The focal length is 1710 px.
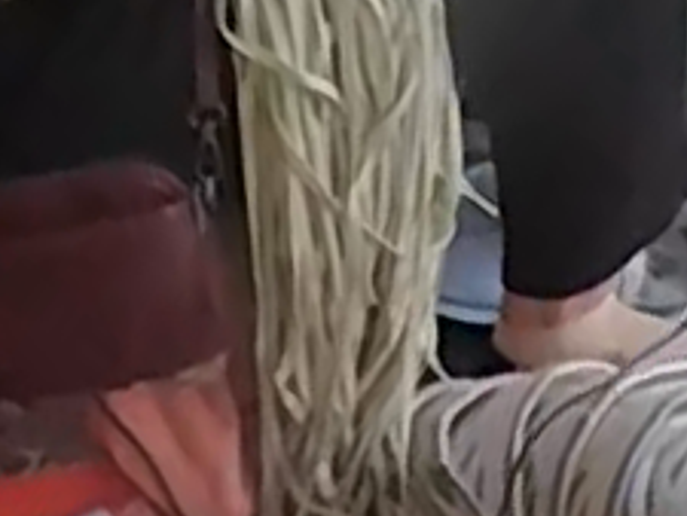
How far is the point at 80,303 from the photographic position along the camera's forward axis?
39.01 inches

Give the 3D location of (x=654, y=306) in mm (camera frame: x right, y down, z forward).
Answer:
(262, 41, 1432)

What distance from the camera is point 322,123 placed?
100.7 centimetres

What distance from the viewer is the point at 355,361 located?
1096mm

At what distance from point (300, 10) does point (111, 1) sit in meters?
0.107

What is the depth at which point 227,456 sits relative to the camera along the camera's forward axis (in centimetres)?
116.6

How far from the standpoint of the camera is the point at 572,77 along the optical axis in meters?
1.155

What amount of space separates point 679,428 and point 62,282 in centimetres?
36.8

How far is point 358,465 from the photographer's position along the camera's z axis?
1121 mm

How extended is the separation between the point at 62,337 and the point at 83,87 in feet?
0.476

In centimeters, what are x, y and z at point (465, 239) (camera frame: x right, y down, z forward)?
(9.2, -1.4, 128.4)

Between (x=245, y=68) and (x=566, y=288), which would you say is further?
(x=566, y=288)

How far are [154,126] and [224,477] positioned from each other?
11.02 inches

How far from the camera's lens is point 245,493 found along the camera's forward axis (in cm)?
116.9

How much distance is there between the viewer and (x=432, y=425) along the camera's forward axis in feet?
3.651

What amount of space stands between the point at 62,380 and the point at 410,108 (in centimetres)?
26.3

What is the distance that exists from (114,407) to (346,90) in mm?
298

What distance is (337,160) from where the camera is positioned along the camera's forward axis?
101.6cm

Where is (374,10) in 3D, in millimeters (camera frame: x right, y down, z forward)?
(18, -142, 997)

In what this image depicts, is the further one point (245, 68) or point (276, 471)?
point (276, 471)
